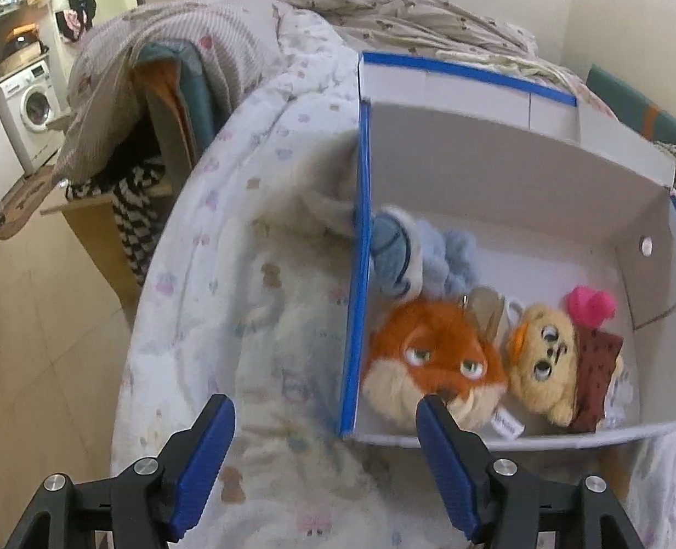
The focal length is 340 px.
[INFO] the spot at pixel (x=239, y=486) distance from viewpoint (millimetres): 195
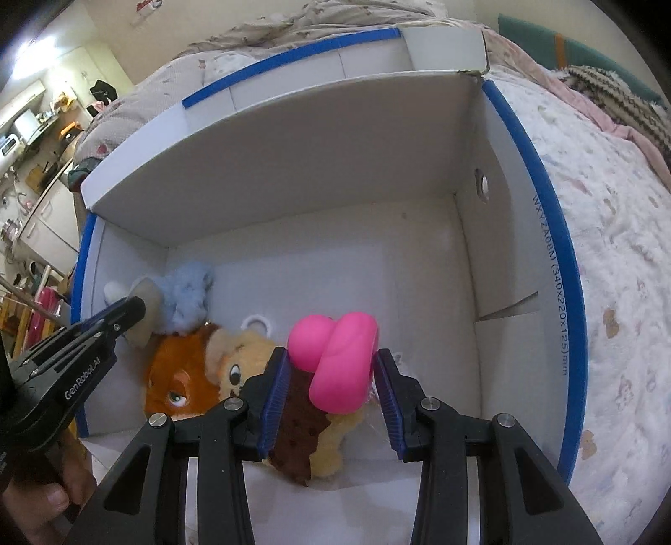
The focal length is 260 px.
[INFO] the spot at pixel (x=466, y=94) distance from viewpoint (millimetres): 96
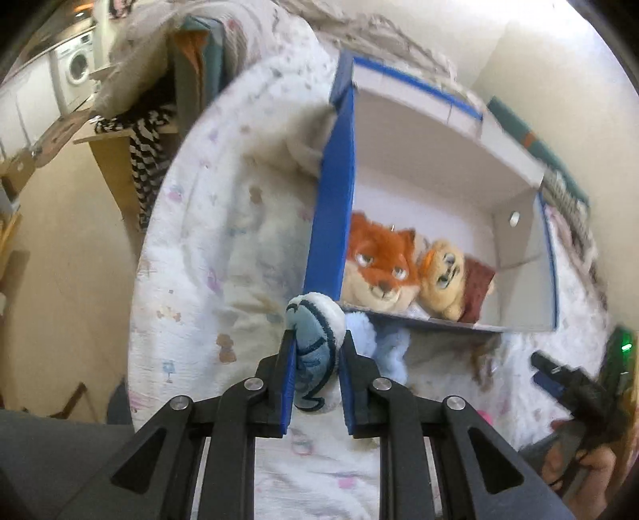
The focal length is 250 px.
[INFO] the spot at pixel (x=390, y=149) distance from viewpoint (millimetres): 287
